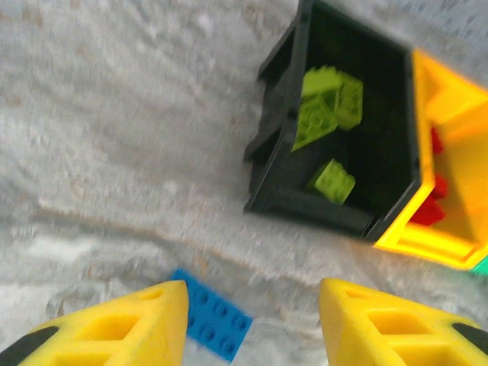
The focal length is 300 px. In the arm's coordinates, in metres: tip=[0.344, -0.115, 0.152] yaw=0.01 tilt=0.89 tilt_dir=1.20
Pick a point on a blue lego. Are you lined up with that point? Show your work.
Blue lego: at (219, 325)
Going straight down, the gripper lands at: (173, 295)
Offset right in the picture ≈ 0.028 m
Offset up in the picture ≈ -0.018 m
Picture right, in the arm's axes = (cos(yaw), sin(yaw)) = (cos(0.01), sin(0.01)) = (1.000, 0.010)
Picture up, in the arm's axes = (-sin(yaw), cos(yaw)) = (-0.010, 1.000)
Move = offset right × picture right + offset up × picture up = 0.028 × (1.000, 0.010) + (-0.018) × (-0.010, 1.000) = (0.028, -0.018) m
Goal = tip + move = (0.344, -0.115) + (0.028, -0.018) = (0.372, -0.133) m
Length of the move = √(0.028² + (-0.018)²) = 0.033 m
Lined up (within 0.02 m)? 0.033 ≥ 0.02, so no
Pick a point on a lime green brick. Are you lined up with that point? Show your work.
Lime green brick: at (331, 181)
Going straight down, the gripper lands at: (173, 295)
Offset right in the picture ≈ 0.125 m
Offset up in the picture ≈ 0.095 m
Picture right, in the arm's axes = (cos(yaw), sin(yaw)) = (cos(0.01), sin(0.01)) = (1.000, 0.010)
Picture up, in the arm's axes = (-sin(yaw), cos(yaw)) = (-0.010, 1.000)
Move = offset right × picture right + offset up × picture up = 0.125 × (1.000, 0.010) + 0.095 × (-0.010, 1.000) = (0.124, 0.096) m
Goal = tip + move = (0.344, -0.115) + (0.124, 0.096) = (0.468, -0.019) m
Length of the move = √(0.124² + 0.096²) = 0.157 m
Lined up (within 0.02 m)? 0.157 ≥ 0.02, so no
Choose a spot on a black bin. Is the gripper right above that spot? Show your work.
Black bin: at (378, 152)
Going straight down, the gripper lands at: (173, 295)
Offset right in the picture ≈ 0.163 m
Offset up in the picture ≈ 0.120 m
Picture right, in the arm's axes = (cos(yaw), sin(yaw)) = (cos(0.01), sin(0.01)) = (1.000, 0.010)
Picture up, in the arm's axes = (-sin(yaw), cos(yaw)) = (-0.010, 1.000)
Move = offset right × picture right + offset up × picture up = 0.163 × (1.000, 0.010) + 0.120 × (-0.010, 1.000) = (0.162, 0.122) m
Goal = tip + move = (0.344, -0.115) + (0.162, 0.122) = (0.506, 0.007) m
Length of the move = √(0.162² + 0.122²) = 0.203 m
Lined up (within 0.02 m)? 0.203 ≥ 0.02, so no
